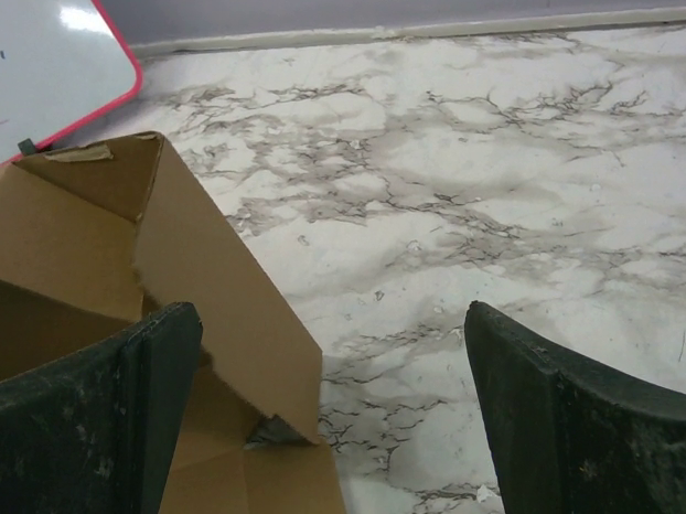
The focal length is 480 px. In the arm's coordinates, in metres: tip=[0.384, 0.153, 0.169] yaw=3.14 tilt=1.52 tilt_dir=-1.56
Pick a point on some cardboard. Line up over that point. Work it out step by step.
Cardboard: pixel (85, 237)
Going straight down, the gripper lands at: (404, 446)
Gap right in the picture ≈ -0.094 m
Gap up in the picture ≈ 0.039 m
Picture right, in the arm's axes = (cos(yaw), sin(yaw)) = (cos(3.14), sin(3.14)) = (-1.000, 0.002)
Picture up, in the arm's axes = (-sin(yaw), cos(yaw)) = (-0.002, -1.000)
Move = gap right × picture right + gap up × picture up = -0.094 × (-1.000, 0.002) + 0.039 × (-0.002, -1.000) = (0.094, -0.039) m
New position = tip + move = (0.384, 0.153) + (0.094, -0.039) = (0.478, 0.114) m
Distance to move = √(0.094² + (-0.039)²) = 0.102 m
Lined up to begin with (within 0.02 m)? 0.102 ≥ 0.02, so no
